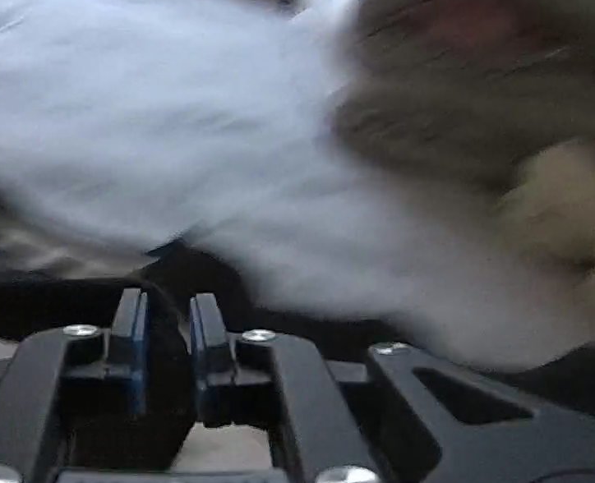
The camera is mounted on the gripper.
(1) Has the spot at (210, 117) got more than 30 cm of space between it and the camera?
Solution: yes
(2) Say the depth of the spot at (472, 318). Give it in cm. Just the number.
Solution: 42.3
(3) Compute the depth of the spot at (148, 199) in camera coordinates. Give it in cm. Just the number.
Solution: 42.8
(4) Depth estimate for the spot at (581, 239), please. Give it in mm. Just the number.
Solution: 524
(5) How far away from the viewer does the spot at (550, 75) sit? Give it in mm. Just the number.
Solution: 654
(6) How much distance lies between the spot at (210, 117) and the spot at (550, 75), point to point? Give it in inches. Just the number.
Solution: 15.6
